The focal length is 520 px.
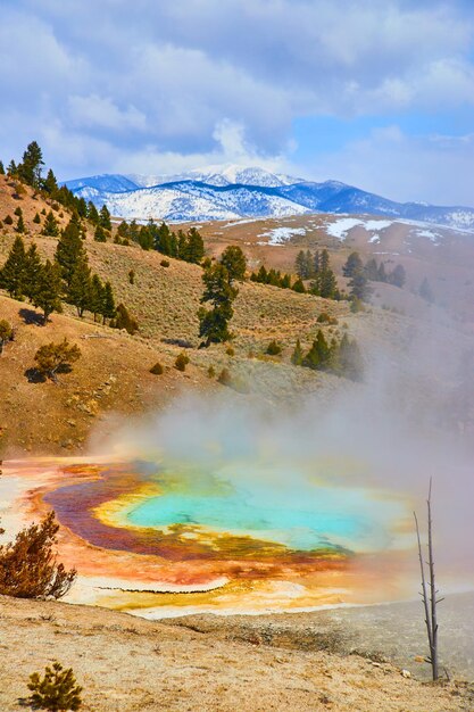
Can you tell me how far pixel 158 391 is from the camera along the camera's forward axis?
135 feet

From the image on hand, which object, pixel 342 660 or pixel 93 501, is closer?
pixel 342 660

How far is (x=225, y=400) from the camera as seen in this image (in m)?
43.6

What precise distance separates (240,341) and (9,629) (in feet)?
184

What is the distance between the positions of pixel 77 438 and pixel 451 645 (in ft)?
91.0

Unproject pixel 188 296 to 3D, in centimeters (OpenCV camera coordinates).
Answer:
(-716, -874, 7681)

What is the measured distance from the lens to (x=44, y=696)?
21.8 feet

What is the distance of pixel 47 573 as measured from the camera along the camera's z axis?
43.9 ft

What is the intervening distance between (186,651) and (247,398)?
3535 cm

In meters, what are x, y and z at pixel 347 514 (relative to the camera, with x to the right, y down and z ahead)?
(4.77, 6.86, 22.67)

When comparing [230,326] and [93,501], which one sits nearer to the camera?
[93,501]

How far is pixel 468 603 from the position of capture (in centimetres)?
1373

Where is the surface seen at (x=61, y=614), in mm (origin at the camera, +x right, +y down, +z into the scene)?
(-3812, 5631, 11414)

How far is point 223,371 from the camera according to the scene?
154ft

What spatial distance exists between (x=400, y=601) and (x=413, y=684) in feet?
15.3

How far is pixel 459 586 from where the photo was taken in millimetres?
15141

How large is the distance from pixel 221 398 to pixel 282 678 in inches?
1373

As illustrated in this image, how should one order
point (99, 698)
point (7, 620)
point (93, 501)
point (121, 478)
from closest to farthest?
1. point (99, 698)
2. point (7, 620)
3. point (93, 501)
4. point (121, 478)

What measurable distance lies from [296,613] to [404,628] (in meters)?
2.61

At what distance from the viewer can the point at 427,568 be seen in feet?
54.4

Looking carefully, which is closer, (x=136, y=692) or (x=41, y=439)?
(x=136, y=692)

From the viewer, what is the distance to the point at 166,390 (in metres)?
41.8

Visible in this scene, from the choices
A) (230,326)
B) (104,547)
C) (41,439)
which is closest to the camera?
(104,547)
